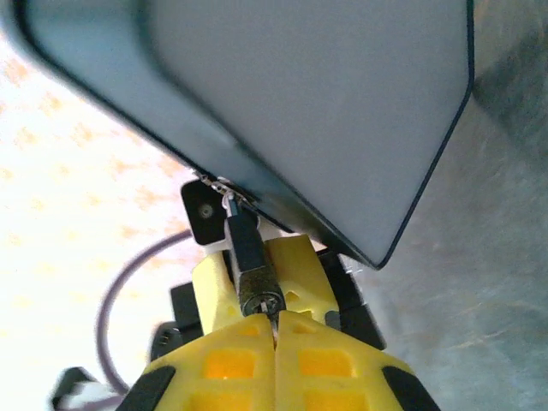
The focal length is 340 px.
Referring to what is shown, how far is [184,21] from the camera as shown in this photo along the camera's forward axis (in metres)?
0.07

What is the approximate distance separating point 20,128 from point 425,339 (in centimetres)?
83.8

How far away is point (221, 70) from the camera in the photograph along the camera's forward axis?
76mm

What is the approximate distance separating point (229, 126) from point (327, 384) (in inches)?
2.35

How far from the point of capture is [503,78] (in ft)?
0.55

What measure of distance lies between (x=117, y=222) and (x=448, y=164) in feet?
2.25

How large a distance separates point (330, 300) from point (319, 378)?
6.6cm

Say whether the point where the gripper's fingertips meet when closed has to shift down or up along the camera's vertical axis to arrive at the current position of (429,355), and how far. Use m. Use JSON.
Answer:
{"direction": "down", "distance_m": 0.092}

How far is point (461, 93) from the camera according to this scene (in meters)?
0.17

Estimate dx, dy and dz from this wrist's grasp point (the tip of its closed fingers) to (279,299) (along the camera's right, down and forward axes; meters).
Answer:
(0.000, -0.007, 0.005)

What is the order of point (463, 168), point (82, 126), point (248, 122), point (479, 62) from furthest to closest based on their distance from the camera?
point (82, 126), point (463, 168), point (479, 62), point (248, 122)

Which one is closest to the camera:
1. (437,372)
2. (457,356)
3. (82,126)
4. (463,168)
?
(463,168)

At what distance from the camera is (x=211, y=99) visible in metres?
0.08

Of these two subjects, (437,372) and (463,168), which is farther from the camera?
(437,372)

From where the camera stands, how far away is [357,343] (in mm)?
72

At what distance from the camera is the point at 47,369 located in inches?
29.80

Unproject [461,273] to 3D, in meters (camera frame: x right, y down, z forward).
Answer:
(0.121, 0.047, 0.219)

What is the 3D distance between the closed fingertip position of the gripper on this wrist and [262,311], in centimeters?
0.7

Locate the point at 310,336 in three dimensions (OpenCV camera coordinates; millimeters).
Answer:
(8, 30, 76)

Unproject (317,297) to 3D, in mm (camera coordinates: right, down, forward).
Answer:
(14, 34, 121)

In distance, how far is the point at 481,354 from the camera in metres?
0.20

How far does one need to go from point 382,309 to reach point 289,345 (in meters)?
0.36

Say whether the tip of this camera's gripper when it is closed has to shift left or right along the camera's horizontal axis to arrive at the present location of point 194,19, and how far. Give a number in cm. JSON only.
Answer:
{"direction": "left", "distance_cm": 1.7}

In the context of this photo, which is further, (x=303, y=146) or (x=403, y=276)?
(x=403, y=276)

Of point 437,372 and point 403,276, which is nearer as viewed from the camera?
point 437,372

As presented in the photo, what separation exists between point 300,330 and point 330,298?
48 mm

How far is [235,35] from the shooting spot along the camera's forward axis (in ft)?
0.25
